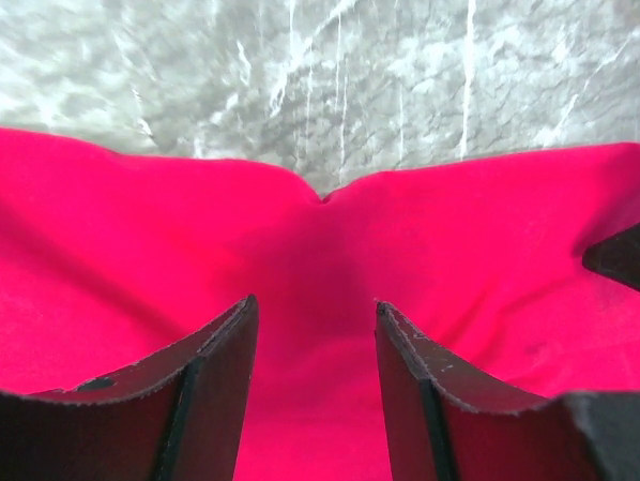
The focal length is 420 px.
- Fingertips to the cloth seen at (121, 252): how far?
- 9.2 centimeters
